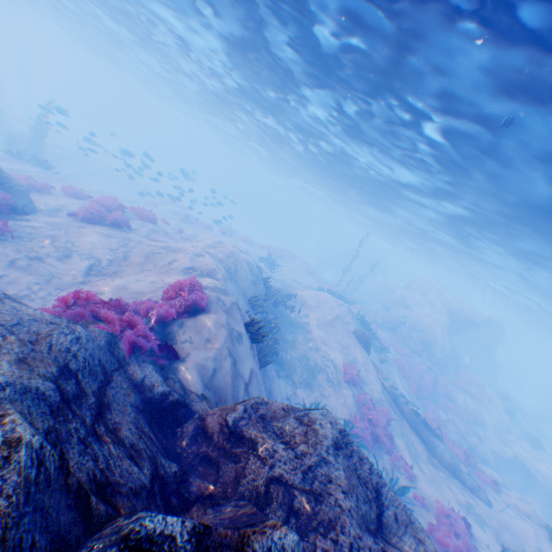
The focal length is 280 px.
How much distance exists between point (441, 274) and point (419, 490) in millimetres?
49516

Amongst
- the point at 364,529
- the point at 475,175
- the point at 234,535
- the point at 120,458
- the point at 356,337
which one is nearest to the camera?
the point at 234,535

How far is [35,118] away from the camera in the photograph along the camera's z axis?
125 ft

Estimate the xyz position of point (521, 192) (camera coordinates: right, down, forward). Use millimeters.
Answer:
(10870, -3687, 12227)

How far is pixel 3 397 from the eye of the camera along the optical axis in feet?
8.04

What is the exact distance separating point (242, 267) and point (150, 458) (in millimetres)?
12589

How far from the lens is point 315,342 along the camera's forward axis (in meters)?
16.7

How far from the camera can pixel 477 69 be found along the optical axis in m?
7.84

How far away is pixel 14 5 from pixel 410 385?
82044mm

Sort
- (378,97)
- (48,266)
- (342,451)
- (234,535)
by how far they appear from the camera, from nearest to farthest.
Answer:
1. (234,535)
2. (342,451)
3. (48,266)
4. (378,97)

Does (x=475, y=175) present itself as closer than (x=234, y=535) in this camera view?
No

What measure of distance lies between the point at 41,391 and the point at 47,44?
12055 centimetres

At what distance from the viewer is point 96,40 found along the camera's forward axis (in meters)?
34.6

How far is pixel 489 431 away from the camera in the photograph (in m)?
24.7

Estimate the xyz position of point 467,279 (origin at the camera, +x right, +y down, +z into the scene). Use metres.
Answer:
(28.64, 0.58, 41.38)

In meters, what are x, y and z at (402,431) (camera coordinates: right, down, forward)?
(6.70, 8.25, 14.63)

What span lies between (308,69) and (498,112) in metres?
8.22

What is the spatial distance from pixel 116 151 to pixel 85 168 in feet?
90.0

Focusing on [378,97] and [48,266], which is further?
[378,97]

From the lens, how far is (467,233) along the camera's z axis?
844 inches

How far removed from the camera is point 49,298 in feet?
26.4

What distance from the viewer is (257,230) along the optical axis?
2761 inches

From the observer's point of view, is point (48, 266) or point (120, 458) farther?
point (48, 266)
